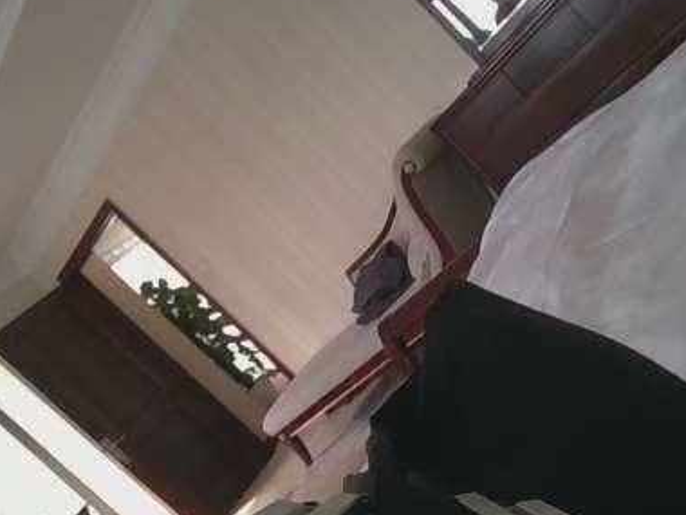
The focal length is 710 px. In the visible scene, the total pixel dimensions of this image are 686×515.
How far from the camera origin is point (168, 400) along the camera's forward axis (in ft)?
16.562

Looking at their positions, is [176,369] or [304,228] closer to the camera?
[304,228]

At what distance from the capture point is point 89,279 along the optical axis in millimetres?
5166

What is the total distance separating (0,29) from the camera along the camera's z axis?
3199 millimetres

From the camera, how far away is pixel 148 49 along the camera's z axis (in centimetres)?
414.2

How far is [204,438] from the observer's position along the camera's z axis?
502.3 centimetres

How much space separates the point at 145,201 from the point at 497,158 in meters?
2.439

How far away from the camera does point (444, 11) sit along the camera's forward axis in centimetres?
341.6

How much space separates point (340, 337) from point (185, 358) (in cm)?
151.4

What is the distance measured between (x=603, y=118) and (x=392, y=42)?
2.373 m

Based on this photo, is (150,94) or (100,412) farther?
(100,412)

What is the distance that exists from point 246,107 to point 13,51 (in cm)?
121.5

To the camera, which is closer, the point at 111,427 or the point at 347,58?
the point at 347,58

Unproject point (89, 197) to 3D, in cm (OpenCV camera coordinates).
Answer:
(-167.8, -38.6, 477.5)

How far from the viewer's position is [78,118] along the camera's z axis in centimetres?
438.4

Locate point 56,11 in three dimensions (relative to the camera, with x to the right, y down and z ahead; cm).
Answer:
(-131.8, -112.6, 339.4)

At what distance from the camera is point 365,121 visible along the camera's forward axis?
385.3 cm

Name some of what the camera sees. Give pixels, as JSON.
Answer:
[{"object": "clothes", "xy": [658, 483]}]
